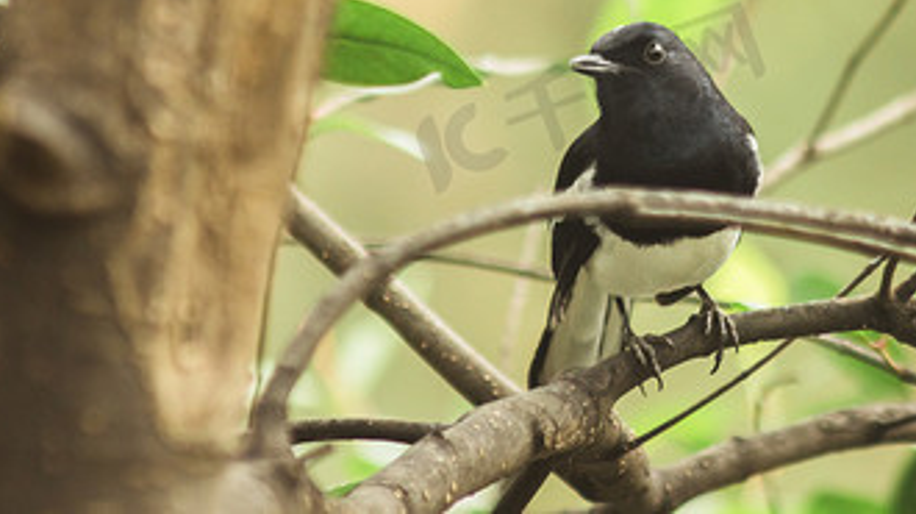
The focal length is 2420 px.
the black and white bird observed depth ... 34.8 inches.
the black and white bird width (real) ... 2.7 inches.
